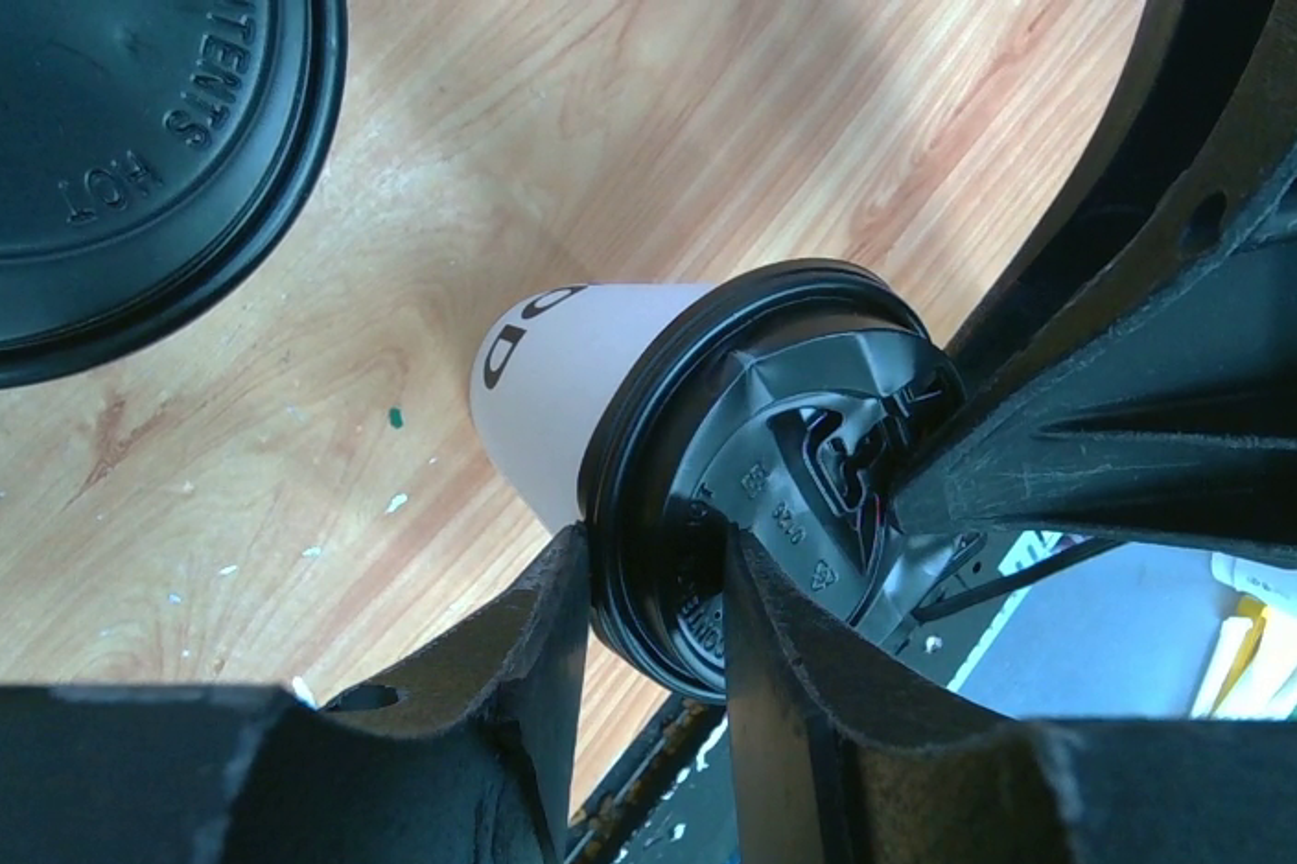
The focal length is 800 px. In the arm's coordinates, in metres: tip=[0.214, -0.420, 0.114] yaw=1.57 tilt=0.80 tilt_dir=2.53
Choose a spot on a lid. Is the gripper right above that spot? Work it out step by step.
Lid: pixel (98, 133)
Where the gripper would land: (655, 543)
Gap right in the image ≈ -0.077 m
Gap up in the image ≈ 0.065 m
Image right, in the arm's axes = (cos(yaw), sin(yaw)) = (cos(1.57), sin(1.57)) = (0.001, 1.000)
Image up, in the arm's axes = (-sin(yaw), cos(yaw)) = (-1.000, 0.001)
Move = gap right × image right + gap up × image up = -0.077 × (0.001, 1.000) + 0.065 × (-1.000, 0.001) = (-0.065, -0.077) m
Target = tip + move = (0.214, -0.420) + (-0.065, -0.077) = (0.149, -0.497) m
Distance to move = √((-0.065)² + (-0.077)²) = 0.101 m
Lined up (within 0.02 m)? 0.101 ≥ 0.02, so no
